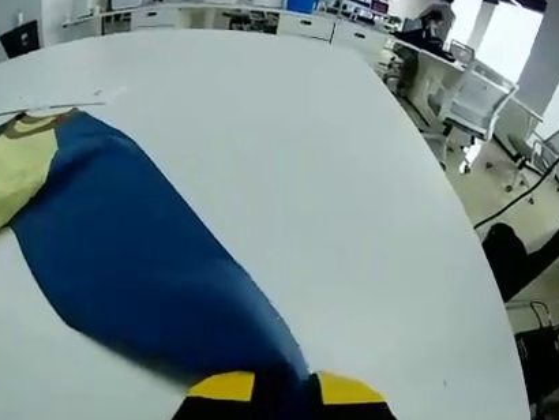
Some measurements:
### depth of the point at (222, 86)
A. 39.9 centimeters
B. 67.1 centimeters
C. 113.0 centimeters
A. 39.9 centimeters

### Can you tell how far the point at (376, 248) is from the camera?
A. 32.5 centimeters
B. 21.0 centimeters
B. 21.0 centimeters

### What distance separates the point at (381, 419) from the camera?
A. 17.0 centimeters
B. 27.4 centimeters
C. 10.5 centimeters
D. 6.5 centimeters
D. 6.5 centimeters

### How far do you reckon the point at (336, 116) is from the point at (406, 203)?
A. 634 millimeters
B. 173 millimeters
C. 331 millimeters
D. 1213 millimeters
B. 173 millimeters

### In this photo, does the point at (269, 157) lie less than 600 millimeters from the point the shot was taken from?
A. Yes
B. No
A. Yes

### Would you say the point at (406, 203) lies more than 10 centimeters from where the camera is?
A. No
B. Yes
B. Yes

